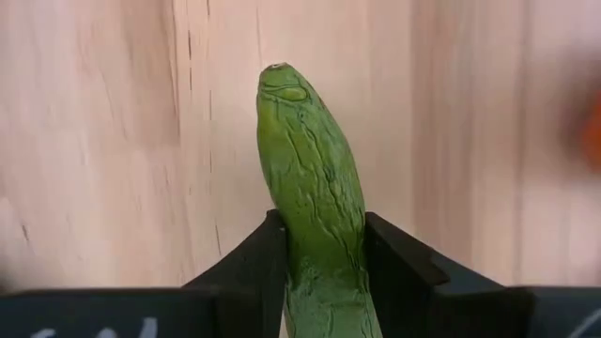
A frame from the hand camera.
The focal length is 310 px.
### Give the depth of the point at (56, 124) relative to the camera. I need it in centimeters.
15.0 cm

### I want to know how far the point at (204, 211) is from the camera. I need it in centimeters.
15.3 cm

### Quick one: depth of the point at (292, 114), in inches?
3.6 in

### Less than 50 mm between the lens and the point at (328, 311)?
No

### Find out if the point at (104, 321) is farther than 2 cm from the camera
Yes

